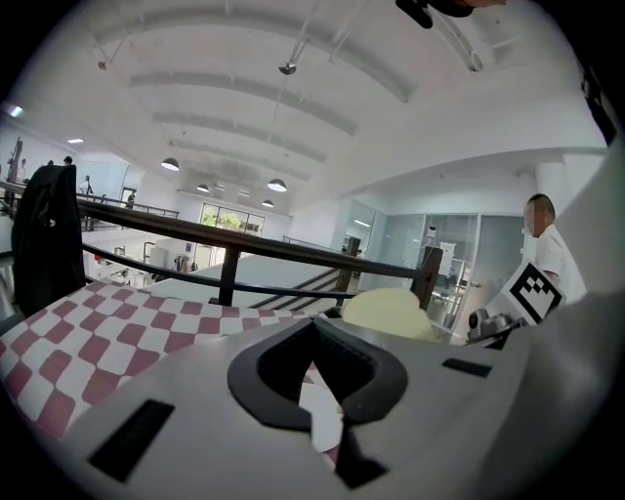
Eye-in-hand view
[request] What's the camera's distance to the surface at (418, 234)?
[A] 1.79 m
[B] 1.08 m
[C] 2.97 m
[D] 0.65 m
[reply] C
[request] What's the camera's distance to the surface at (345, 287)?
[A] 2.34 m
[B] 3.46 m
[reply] A
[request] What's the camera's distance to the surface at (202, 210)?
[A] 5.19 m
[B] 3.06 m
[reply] A
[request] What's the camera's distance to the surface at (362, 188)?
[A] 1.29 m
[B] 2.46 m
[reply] B
